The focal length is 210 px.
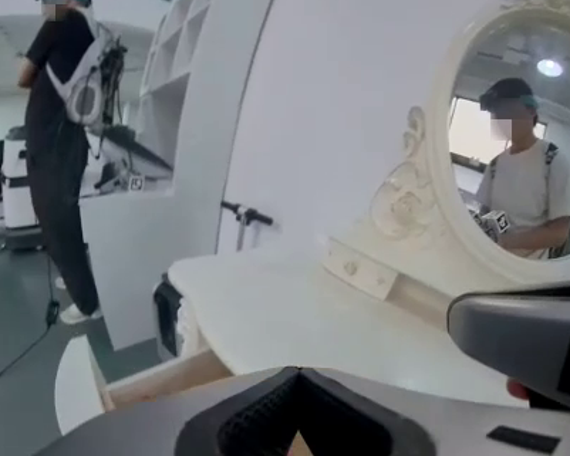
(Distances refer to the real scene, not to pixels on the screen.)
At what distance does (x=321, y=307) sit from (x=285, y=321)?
0.08 meters

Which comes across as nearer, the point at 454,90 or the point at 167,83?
the point at 454,90

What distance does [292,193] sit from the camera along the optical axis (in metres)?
0.74

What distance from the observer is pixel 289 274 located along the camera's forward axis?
0.44 m

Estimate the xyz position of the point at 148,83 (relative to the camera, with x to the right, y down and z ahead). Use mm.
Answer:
(-820, -903, 1098)

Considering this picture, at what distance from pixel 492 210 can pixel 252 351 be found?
0.54 m

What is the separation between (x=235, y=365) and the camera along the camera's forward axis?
0.21m

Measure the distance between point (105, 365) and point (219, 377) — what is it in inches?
38.55

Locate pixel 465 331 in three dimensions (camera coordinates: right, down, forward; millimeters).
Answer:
(78, 42, 68)

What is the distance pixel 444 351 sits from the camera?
11.04 inches

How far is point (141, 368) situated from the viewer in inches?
31.89

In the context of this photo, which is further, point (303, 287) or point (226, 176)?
point (226, 176)

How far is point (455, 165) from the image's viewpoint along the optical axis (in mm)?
407

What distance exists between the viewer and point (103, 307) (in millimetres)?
756

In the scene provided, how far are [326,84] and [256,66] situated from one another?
0.42 meters

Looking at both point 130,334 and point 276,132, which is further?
point 130,334

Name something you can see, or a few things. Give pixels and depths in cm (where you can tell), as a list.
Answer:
- small drawer (357, 273): 42.8 cm
- person (67, 142)

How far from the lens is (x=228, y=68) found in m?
0.81
